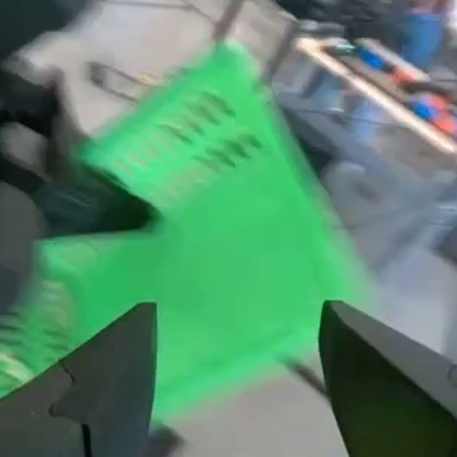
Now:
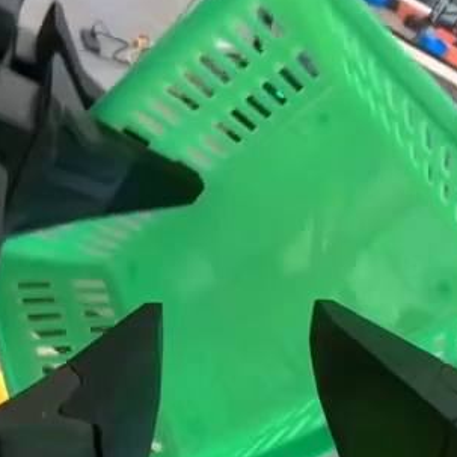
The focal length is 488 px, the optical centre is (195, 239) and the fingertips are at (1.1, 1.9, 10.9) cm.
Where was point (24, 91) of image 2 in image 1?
[36, 142]
